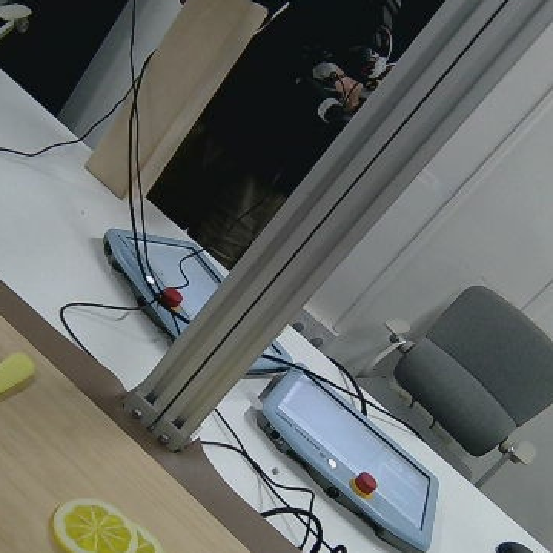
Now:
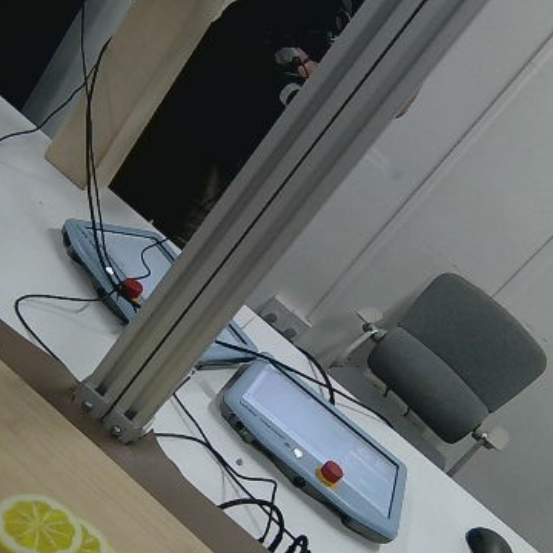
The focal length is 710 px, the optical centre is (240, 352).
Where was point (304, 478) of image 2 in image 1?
[339, 488]
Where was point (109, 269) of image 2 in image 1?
[150, 279]
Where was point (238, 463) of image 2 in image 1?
[274, 472]
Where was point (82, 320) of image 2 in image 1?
[123, 328]
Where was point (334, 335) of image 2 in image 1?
[360, 345]
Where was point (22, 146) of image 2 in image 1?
[64, 157]
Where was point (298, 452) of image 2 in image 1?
[333, 462]
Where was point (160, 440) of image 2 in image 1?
[205, 448]
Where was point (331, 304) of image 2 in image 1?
[358, 315]
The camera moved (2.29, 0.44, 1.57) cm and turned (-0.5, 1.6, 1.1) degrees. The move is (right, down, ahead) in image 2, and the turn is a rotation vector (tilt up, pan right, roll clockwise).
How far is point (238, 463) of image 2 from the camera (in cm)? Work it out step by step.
Match in image 1: (274, 472)
Lens distortion: small
Corrected for the turn = (274, 472) rotated by (0.5, -1.6, -1.1) degrees = (256, 465)
Disparity in x = 256 − 238 = 18 px
Pixels from centre = 256 − 240 = 16 px
Depth = (focal length × move right − pixels from centre × move ahead) / disparity = (710 × 2.29 − 16 × 1.57) / 18 = (1625.9 − 25.12) / 18 = 1600.78 / 18 = 88.9 cm
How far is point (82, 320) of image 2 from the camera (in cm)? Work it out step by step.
Match in image 1: (123, 328)
Lens distortion: small
Corrected for the turn = (123, 328) rotated by (0.5, -1.6, -1.1) degrees = (102, 324)
Disparity in x = 102 − 82 = 20 px
Pixels from centre = 102 − 240 = -138 px
Depth = (focal length × move right − pixels from centre × move ahead) / disparity = (710 × 2.29 − (-138) × 1.57) / 20 = (1625.9 − (-216.66)) / 20 = 1842.56 / 20 = 92.1 cm
